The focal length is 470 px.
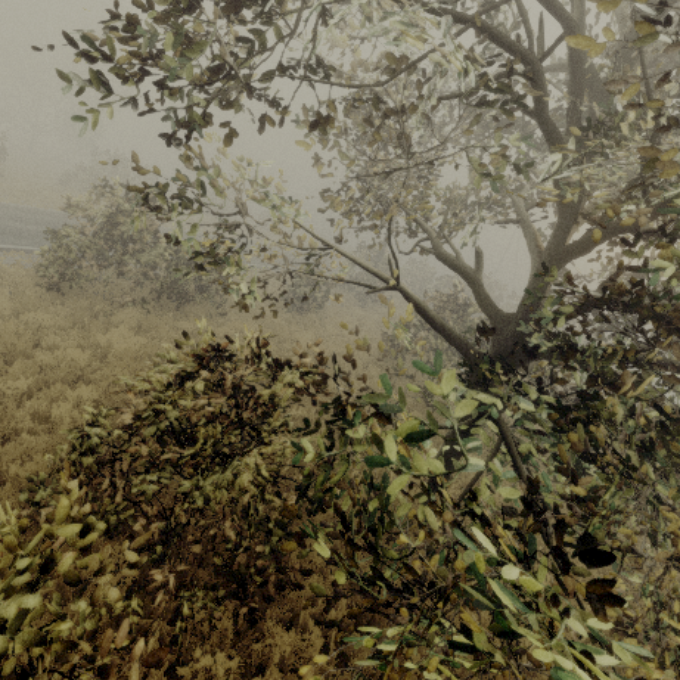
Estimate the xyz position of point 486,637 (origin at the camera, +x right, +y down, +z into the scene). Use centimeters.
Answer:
(80, 163, 265)

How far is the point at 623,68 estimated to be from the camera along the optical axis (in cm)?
520

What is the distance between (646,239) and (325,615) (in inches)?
233

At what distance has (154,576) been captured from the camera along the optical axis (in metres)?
4.76

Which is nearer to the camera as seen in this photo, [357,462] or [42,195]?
[357,462]

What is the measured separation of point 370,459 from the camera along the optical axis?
2.60 meters

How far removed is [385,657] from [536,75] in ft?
17.8

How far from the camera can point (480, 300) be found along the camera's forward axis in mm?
6889

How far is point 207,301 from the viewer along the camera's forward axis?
16124mm

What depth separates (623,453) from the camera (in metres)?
4.06

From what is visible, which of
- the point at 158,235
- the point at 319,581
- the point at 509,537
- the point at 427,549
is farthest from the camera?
the point at 158,235

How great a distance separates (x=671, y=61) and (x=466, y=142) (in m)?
4.44

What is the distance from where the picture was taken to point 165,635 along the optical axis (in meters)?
4.97

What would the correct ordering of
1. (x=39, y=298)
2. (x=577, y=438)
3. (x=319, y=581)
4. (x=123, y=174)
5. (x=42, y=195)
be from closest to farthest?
(x=577, y=438)
(x=319, y=581)
(x=39, y=298)
(x=42, y=195)
(x=123, y=174)

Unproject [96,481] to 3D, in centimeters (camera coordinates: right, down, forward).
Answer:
(-265, 153, 522)

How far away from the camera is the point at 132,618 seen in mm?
4589

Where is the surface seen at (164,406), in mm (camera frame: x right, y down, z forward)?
(-1641, 615, 4455)

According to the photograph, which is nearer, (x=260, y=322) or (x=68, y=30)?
(x=260, y=322)

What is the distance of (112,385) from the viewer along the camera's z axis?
8891 millimetres

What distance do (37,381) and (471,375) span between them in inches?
298

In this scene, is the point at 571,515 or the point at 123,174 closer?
the point at 571,515
